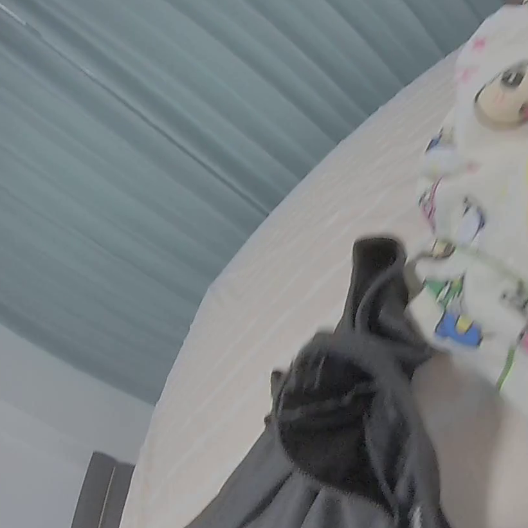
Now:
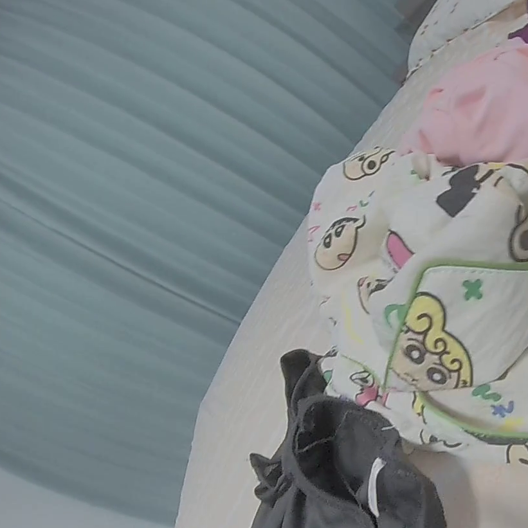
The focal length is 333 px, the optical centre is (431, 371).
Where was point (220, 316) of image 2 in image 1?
[248, 201]
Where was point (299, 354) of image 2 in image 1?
[385, 244]
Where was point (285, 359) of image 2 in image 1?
[361, 247]
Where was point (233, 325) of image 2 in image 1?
[262, 214]
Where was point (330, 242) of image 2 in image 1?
[517, 82]
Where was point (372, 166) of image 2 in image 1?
out of view
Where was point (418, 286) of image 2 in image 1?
out of view
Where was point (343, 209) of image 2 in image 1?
out of view
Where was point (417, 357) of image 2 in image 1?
out of view
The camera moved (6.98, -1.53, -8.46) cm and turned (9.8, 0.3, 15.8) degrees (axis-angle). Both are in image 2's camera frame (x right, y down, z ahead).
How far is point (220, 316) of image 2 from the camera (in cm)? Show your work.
Same point in image 1: (248, 201)
Lens distortion: too large to triangulate
Depth by eye ~ 140.4 cm
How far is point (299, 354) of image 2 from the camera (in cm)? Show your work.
Same point in image 1: (385, 244)
Lens distortion: too large to triangulate
Depth by eye ~ 25.4 cm
